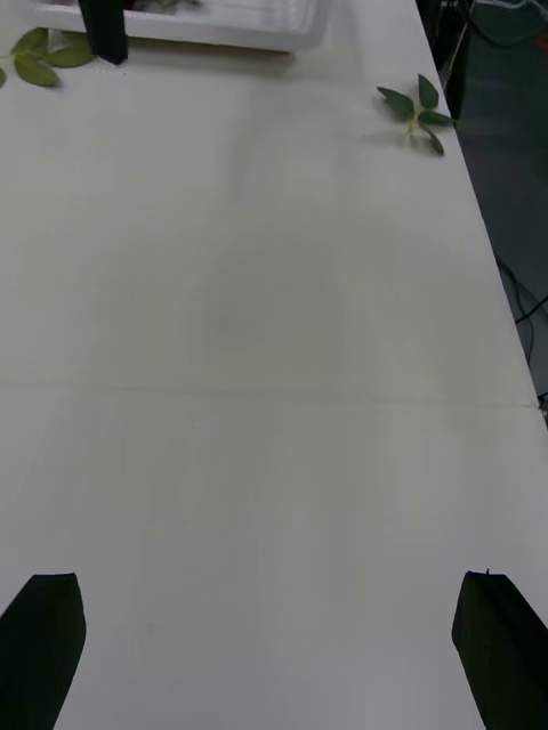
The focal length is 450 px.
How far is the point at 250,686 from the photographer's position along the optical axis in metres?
0.258

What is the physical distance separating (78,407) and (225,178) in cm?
27.5

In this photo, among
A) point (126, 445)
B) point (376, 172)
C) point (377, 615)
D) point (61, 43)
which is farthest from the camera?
point (61, 43)

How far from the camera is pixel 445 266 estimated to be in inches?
16.95

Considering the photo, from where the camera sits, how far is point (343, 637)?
27.4cm

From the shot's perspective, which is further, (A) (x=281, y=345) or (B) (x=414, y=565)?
(A) (x=281, y=345)

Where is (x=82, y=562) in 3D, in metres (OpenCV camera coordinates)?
(-0.119, 0.125, 0.279)

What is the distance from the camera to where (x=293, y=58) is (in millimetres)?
578

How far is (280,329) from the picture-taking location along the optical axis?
0.377 metres

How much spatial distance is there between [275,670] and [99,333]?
0.267m

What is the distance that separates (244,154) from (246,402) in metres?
0.288

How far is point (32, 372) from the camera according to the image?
33.6 cm

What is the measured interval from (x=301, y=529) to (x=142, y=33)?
58.0 centimetres

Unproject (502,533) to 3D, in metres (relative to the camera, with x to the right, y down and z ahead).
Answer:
(0.164, 0.119, 0.315)

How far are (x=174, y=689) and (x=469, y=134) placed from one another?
2.091m

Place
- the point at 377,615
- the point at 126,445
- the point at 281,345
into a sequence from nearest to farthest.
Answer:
the point at 377,615 < the point at 126,445 < the point at 281,345

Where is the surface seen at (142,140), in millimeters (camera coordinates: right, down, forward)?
(-137, -239, 472)

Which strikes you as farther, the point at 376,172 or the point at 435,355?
the point at 376,172

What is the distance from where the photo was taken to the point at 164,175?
1.480 ft

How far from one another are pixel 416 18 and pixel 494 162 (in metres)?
1.272

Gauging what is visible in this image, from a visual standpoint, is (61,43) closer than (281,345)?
No

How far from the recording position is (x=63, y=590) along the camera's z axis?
0.096 meters

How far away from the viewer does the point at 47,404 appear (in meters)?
0.326
